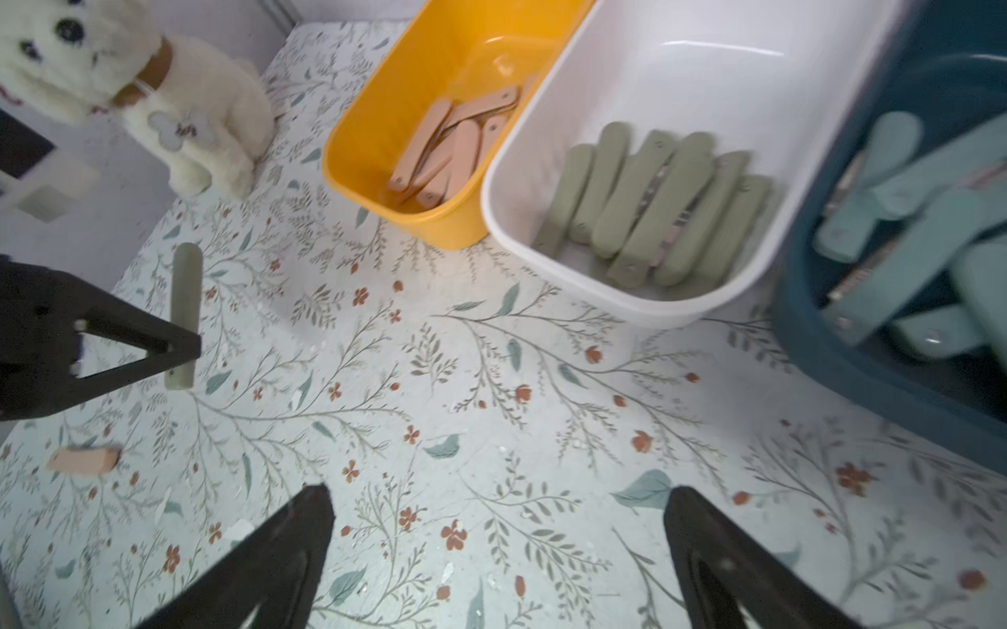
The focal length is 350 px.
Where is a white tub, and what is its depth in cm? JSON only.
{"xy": [750, 71], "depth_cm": 26.5}
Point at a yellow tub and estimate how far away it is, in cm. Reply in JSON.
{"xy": [473, 46], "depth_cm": 37.2}
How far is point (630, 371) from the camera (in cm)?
22.6
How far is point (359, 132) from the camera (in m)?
0.321
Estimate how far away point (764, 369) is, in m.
0.203
